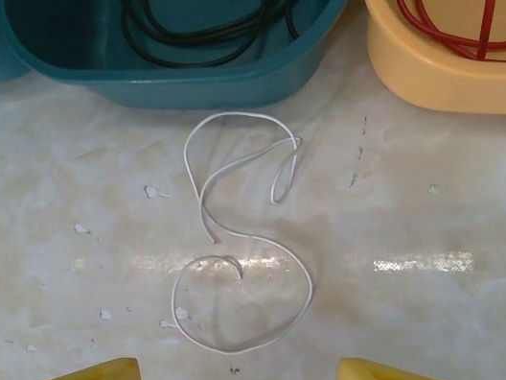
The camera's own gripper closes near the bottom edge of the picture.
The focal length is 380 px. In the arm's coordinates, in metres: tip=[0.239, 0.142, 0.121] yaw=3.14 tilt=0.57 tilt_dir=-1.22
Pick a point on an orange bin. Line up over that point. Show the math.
Orange bin: at (447, 86)
Spot straight below the gripper: (282, 316)
Error right in the image ≈ 0.074 m
Error up in the image ≈ 0.100 m
Image right, in the arm's axes = (cos(yaw), sin(yaw)) = (cos(3.14), sin(3.14)) = (-1.000, 0.002)
Image up, in the arm's axes = (-sin(yaw), cos(yaw)) = (-0.002, -1.000)
Move = error right × image right + error up × image up = 0.074 × (-1.000, 0.002) + 0.100 × (-0.002, -1.000) = (-0.074, -0.100) m
Target = tip + move = (0.239, 0.142) + (-0.074, -0.100) = (0.165, 0.042) m
Length of the move = √((-0.074)² + (-0.100)²) = 0.124 m
Lined up before the move (within 0.02 m)? 0.124 ≥ 0.02, so no
